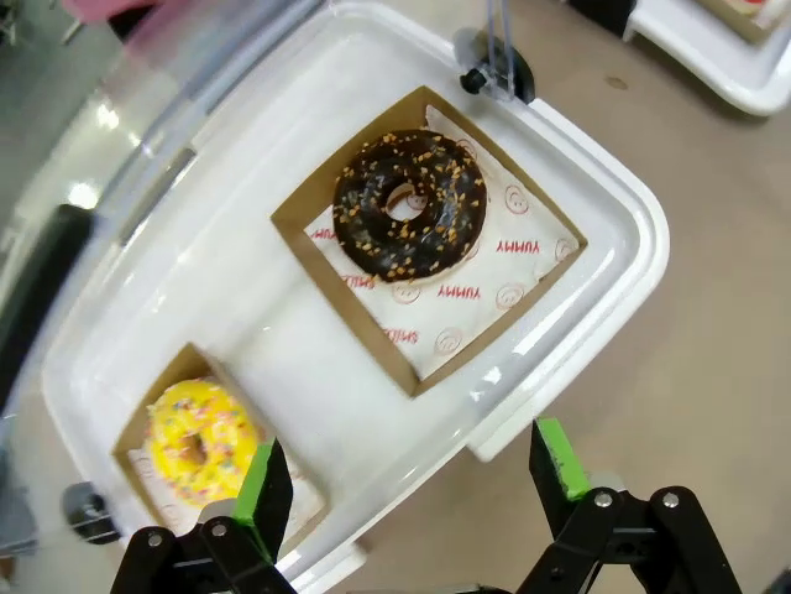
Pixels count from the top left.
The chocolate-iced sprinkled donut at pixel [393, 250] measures 9.0 centimeters across.
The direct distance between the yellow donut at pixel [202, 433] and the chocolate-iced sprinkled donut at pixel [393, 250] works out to 16.8 centimeters.
